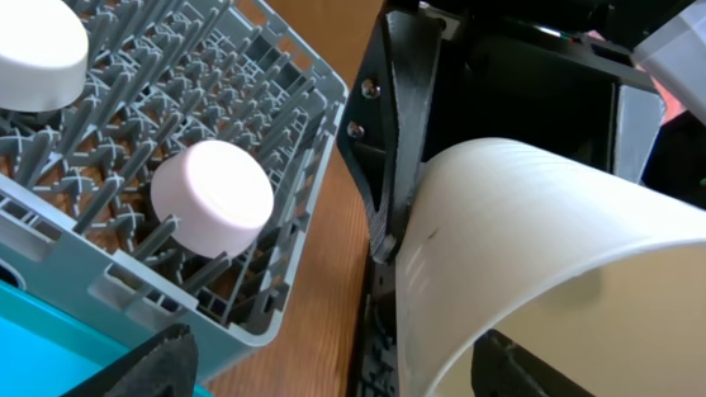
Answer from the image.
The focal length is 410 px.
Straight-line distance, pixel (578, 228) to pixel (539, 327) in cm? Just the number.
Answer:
5.9
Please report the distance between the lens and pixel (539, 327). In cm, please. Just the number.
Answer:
12.1
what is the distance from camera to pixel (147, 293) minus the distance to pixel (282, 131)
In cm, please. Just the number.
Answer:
-30.5
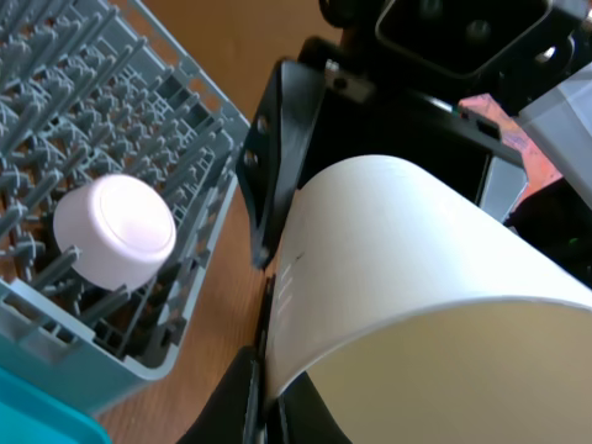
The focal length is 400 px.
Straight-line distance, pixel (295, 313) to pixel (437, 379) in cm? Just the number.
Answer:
6.2
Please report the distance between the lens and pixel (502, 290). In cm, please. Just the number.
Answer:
6.5
